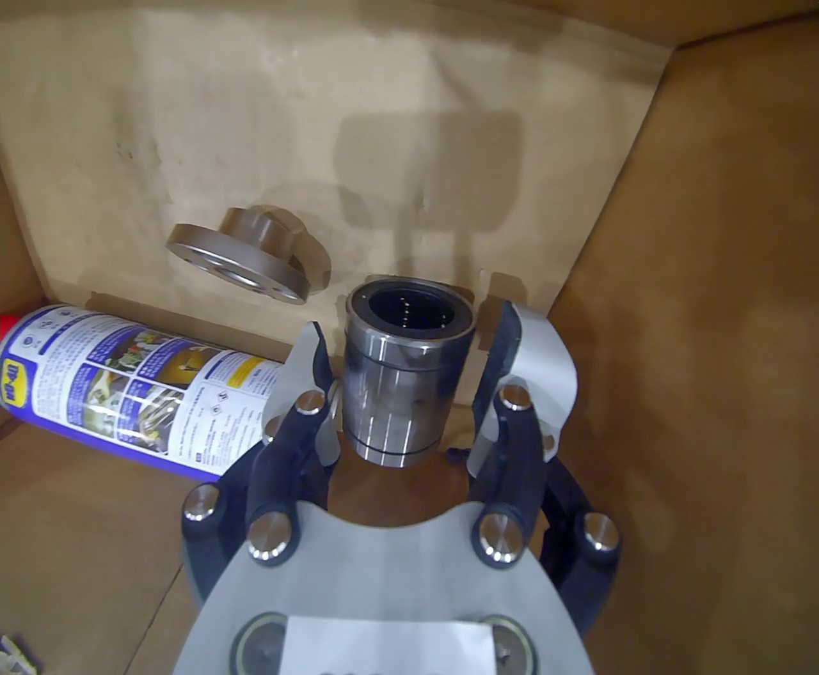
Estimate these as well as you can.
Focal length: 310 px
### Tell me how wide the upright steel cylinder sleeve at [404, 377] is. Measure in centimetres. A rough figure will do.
Measured across, the upright steel cylinder sleeve at [404, 377] comes to 4 cm.

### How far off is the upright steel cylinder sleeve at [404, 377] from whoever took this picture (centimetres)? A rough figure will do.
Looking through the camera, the upright steel cylinder sleeve at [404, 377] is about 11 cm away.

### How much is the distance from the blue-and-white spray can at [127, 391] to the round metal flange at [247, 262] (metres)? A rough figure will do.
A straight line from the blue-and-white spray can at [127, 391] to the round metal flange at [247, 262] would be 0.08 m long.

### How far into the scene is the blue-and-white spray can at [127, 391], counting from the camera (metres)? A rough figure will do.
In this image, the depth of the blue-and-white spray can at [127, 391] is roughly 0.13 m.

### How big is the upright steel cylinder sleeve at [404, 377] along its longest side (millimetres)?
Along its longest axis, the upright steel cylinder sleeve at [404, 377] measures 79 mm.

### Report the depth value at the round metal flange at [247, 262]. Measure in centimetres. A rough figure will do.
The depth of the round metal flange at [247, 262] is 11 cm.

